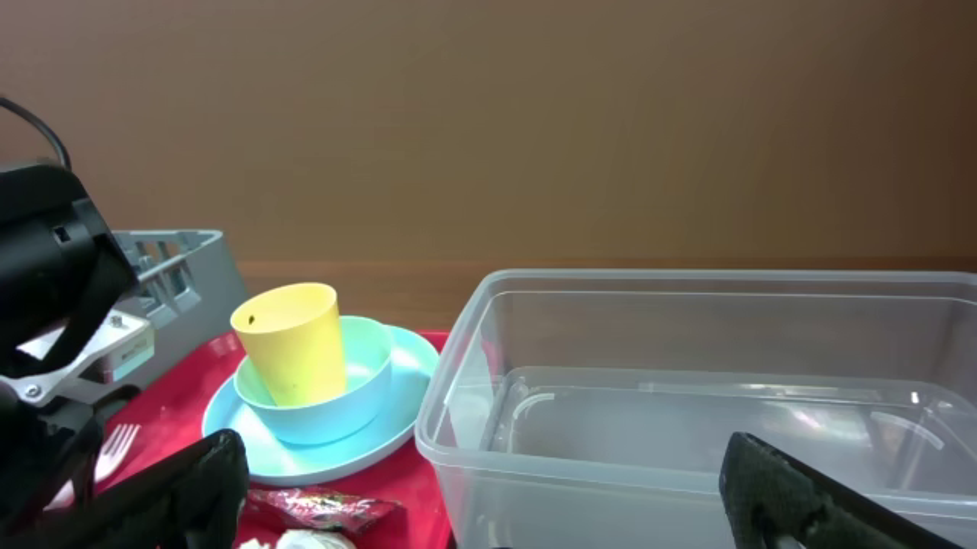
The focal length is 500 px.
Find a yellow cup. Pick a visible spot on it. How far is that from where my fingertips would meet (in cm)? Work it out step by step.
Where the fingertips would meet: at (483, 454), depth ~ 9.5 cm
Yellow cup: at (286, 321), depth ~ 35.9 cm
Ahead = object depth - fingertip depth = 35.9 - 9.5 = 26.4 cm
Right of the fingertips ~ -14.4 cm
Down from the fingertips ~ 0.0 cm
Straight-line distance = sqrt(ahead**2 + right**2 + down**2) = sqrt(26.4**2 + (-14.4)**2 + 0.0**2) = 30.1 cm
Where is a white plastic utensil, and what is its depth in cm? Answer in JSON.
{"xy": [116, 444], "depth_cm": 37.0}
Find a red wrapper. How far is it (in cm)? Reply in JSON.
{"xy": [313, 508], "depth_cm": 28.9}
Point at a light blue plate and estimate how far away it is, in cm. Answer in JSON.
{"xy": [286, 464], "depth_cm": 32.9}
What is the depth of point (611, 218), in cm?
59.7
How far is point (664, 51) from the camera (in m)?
0.50
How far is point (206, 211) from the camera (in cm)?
70.3
